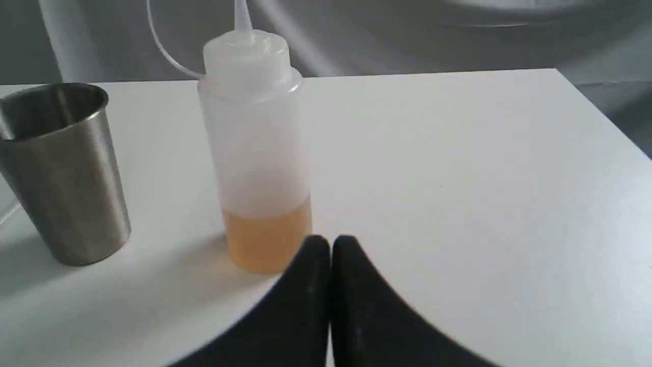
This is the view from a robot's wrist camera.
- Does point x=409, y=202 lie beyond 90 centimeters of the camera?
- no
- Would point x=237, y=170 be farther from the viewpoint than point x=331, y=231?
- no
- depth of point x=255, y=123
In cm, please.
- roughly 27.9 centimeters
- Figure out whether point x=231, y=77 or point x=156, y=264 is nearer the camera.
- point x=231, y=77
- If I'm looking through this camera, how far away is the cup seen at x=63, y=173, in cm?
- roughly 31.0 centimeters
- Give me the depth of the bottle seen at x=256, y=153. In cm, please.
- roughly 29.1 centimeters
- Along the viewing direction, how far away is point x=460, y=338, in cm?
- roughly 31.3 centimeters
